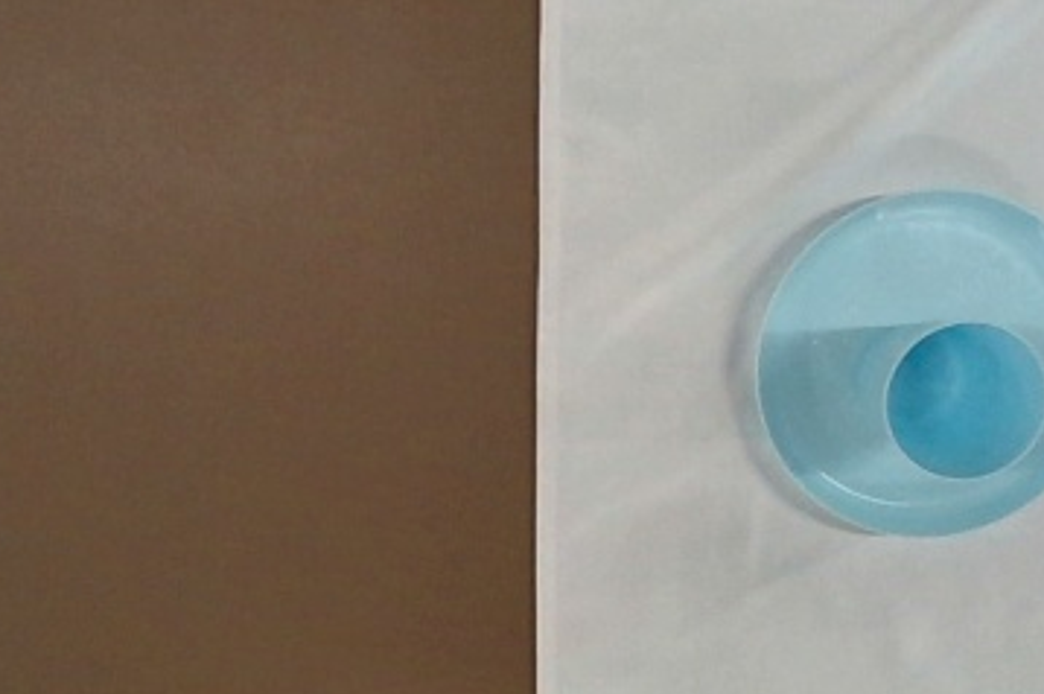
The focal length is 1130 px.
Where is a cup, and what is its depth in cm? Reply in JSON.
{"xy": [960, 389], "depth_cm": 60.3}
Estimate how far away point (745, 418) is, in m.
0.618
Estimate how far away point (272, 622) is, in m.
0.653
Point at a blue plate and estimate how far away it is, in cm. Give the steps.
Pixel: (847, 316)
Opposite edges: (924, 190), (924, 535)
Size in pixels = 535 - 190 = 345 px
Real size ≈ 18.5 cm
Distance = focal length * real size / size in pixels = 1130 * 18.5 / 345 = 60.6 cm
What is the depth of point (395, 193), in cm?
60.7
